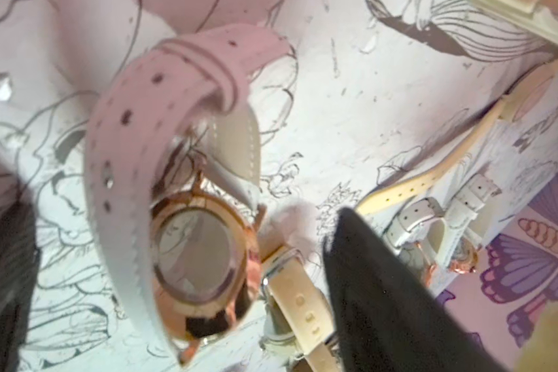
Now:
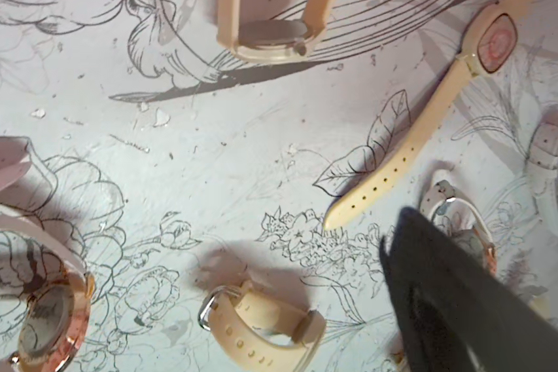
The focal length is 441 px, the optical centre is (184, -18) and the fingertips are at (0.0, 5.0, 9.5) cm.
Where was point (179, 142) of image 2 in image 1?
[358, 79]
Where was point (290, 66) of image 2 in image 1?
[456, 45]
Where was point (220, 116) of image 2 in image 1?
[395, 68]
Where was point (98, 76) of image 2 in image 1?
out of view
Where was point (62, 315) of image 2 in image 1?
[220, 251]
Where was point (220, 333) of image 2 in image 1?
[289, 300]
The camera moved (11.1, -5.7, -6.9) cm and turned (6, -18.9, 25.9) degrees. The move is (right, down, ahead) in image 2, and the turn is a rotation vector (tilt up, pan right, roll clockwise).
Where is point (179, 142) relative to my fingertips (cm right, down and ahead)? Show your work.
In image 1: (358, 79)
Lens distortion: small
With the camera's turn undone = (358, 79) rotated by (-6, 18.9, -25.9) degrees = (609, 9)
Parallax in x = 609 - 179 = 430 px
Pixels from centre = 609 - 184 = 425 px
Depth = (focal length * move right - pixels from centre * move ahead) / parallax = (441 * 11.1 - 425 * (-6.9)) / 430 = (4895.1 - (-2932.5)) / 430 = 7827.6 / 430 = 18.2 cm
Right of the camera ≈ -0.2 cm
Down from the camera ≈ 6.2 cm
Offset = (right, down, depth) - fingertips = (-0.2, 6.2, 18.2) - (0.0, 5.0, 9.5) = (-0.2, 1.2, 8.7) cm
Is that point where the fingertips would close? no
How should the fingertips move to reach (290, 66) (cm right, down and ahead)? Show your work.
In image 1: (456, 45)
Lens distortion: small
With the camera's turn undone = (456, 45) rotated by (-6, 18.9, -25.9) degrees = (731, -90)
Parallax in x = 731 - 290 = 441 px
Pixels from centre = 731 - 184 = 547 px
Depth = (focal length * move right - pixels from centre * move ahead) / parallax = (441 * 11.1 - 547 * (-6.9)) / 441 = (4895.1 - (-3774.3)) / 441 = 8669.4 / 441 = 19.7 cm
Right of the camera ≈ 4.7 cm
Down from the camera ≈ 3.5 cm
Offset = (right, down, depth) - fingertips = (4.7, 3.5, 19.7) - (0.0, 5.0, 9.5) = (4.7, -1.5, 10.2) cm
Is that point where the fingertips would close? no
